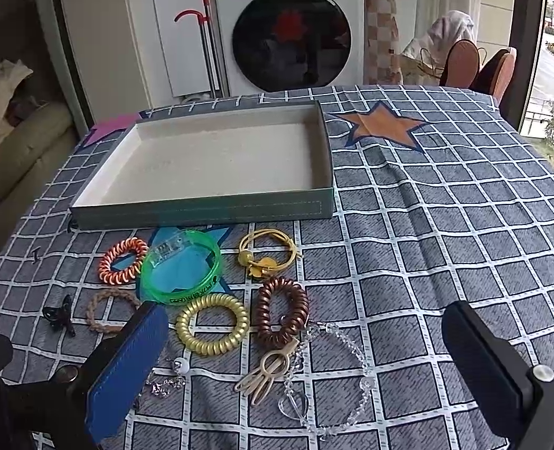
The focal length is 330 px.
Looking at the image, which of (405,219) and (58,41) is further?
(58,41)

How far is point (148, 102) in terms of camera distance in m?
1.072

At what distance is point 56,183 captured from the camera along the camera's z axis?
1.415 feet

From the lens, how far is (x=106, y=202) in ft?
1.204

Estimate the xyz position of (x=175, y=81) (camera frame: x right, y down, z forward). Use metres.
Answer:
(-0.469, -0.639, 1.318)

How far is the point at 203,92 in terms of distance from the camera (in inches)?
53.70

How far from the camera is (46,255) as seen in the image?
312 mm

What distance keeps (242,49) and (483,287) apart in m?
1.295

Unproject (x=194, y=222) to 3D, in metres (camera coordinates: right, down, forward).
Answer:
(-0.082, -0.002, 0.316)

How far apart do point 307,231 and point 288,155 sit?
0.439ft

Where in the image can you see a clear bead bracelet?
(328,385)

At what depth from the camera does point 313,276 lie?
0.856 feet

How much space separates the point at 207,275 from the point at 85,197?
0.656 ft

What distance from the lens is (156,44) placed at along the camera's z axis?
1.145 metres

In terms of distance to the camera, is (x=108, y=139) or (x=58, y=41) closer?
(x=108, y=139)

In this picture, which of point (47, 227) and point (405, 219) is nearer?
point (405, 219)

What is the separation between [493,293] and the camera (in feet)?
0.718

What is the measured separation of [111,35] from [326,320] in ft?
3.742
